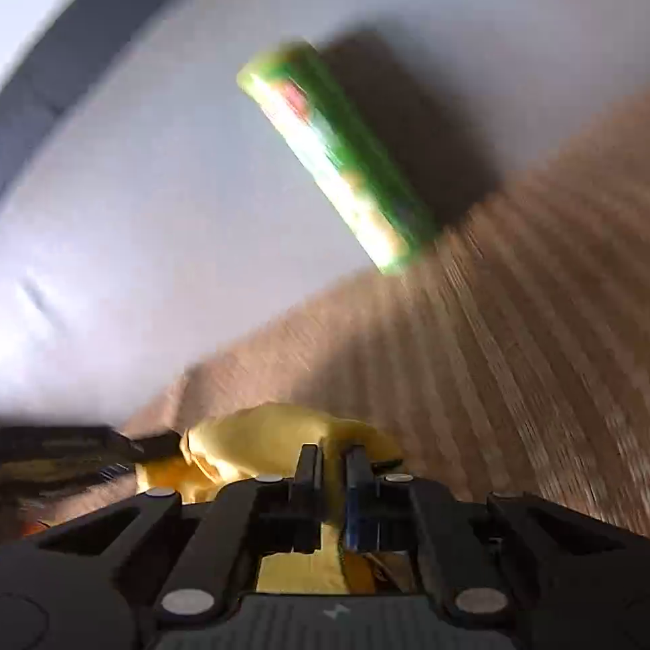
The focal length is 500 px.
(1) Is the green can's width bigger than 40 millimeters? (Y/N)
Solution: Y.
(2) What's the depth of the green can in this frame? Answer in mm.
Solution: Around 375 millimeters.
